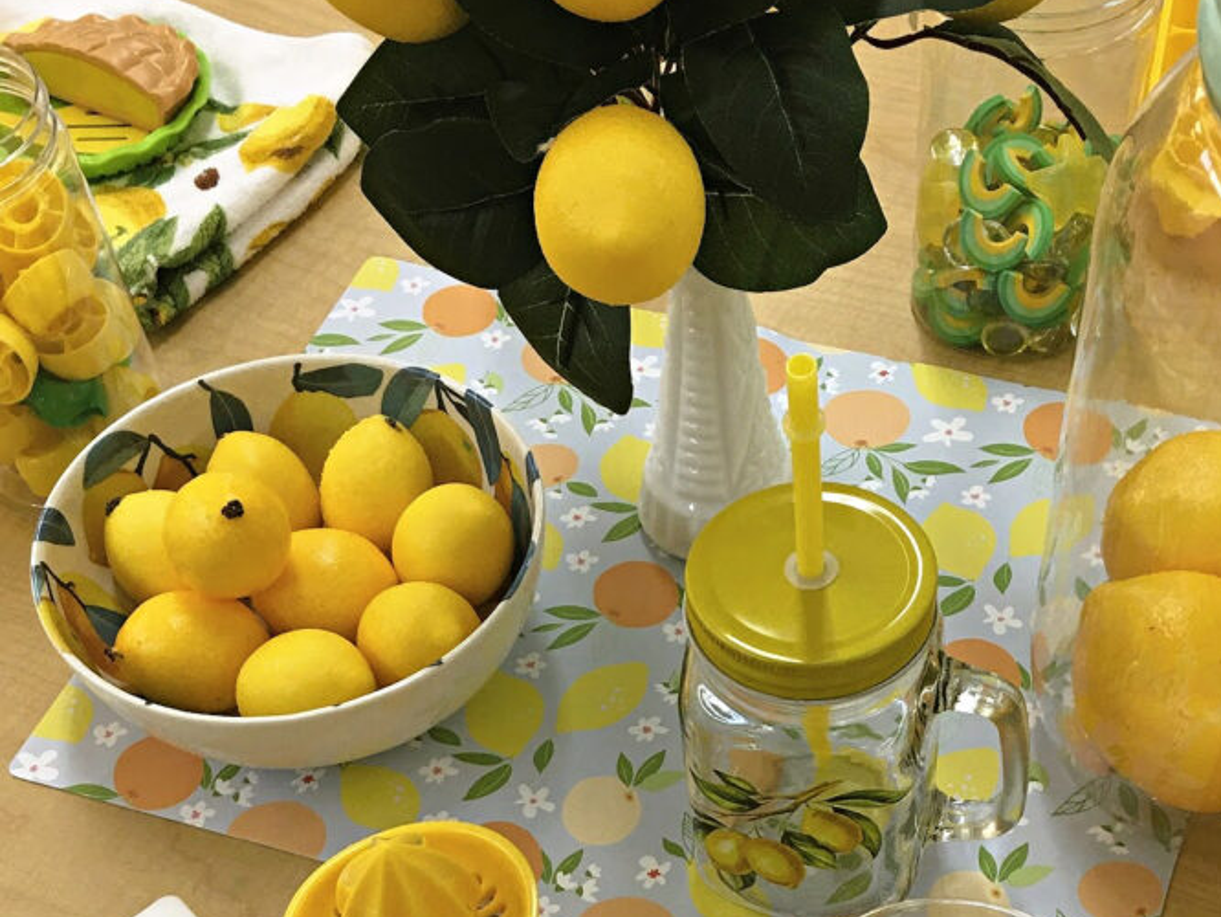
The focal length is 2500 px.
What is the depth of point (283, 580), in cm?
85.8
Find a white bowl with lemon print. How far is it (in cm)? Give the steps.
Location: (308, 433)
Edges: (33, 595), (541, 501)
Size in the image = sqrt((541 - 33)**2 + (595 - 501)**2) = 517 px
Actual size ~ 18.3 cm
Depth = focal length * actual size / size in the image = 2500 * 18.3 / 517 = 88.5 cm
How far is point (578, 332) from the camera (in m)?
0.80
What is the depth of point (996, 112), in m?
0.95
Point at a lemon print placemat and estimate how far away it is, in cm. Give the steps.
Location: (629, 642)
Edges: (66, 688), (1174, 820)
Size in the image = sqrt((1174 - 66)**2 + (820 - 688)**2) = 1116 px
Actual size ~ 40.2 cm
Depth = focal length * actual size / size in the image = 2500 * 40.2 / 1116 = 90.1 cm
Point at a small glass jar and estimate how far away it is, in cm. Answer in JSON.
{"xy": [1031, 151], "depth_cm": 93.7}
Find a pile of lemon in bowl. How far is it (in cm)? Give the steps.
Location: (303, 573)
Edges: (123, 624), (510, 523)
Size in the image = sqrt((510 - 123)**2 + (624 - 523)**2) = 400 px
Actual size ~ 13.7 cm
Depth = focal length * actual size / size in the image = 2500 * 13.7 / 400 = 85.6 cm
